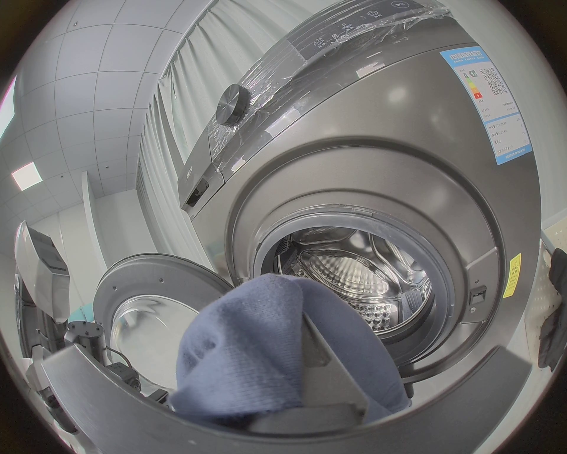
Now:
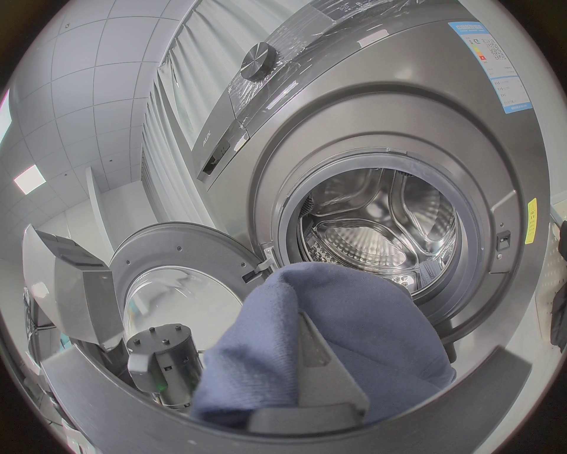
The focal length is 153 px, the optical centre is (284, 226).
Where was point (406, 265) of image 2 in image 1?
[388, 294]
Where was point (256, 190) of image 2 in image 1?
[233, 230]
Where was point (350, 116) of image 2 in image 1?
[317, 172]
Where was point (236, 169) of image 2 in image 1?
[215, 208]
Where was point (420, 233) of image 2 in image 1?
[402, 264]
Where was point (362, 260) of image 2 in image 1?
[346, 287]
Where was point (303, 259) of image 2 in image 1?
hidden
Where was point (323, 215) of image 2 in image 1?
[307, 244]
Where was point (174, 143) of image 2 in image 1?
[169, 158]
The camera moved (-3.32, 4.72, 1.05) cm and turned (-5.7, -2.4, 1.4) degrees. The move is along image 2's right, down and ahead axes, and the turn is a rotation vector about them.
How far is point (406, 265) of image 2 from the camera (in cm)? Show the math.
Same point in image 1: (388, 294)
Lens distortion: too large to triangulate
Depth ≈ 42.1 cm
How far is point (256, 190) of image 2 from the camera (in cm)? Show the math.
Same point in image 1: (233, 230)
Lens distortion: small
With the camera's turn undone = (233, 230) rotated by (5.7, 2.4, -1.4) degrees = (240, 216)
Shift in y = 216 - 190 = 26 px
Pixels from centre = 216 - 226 = -10 px
Depth = (focal length * move down - pixels from centre * move ahead) / shift = (153 * 4.72 - (-10) * 1.05) / 26 = (722.16 - (-10.5)) / 26 = 732.66 / 26 = 28.2 cm
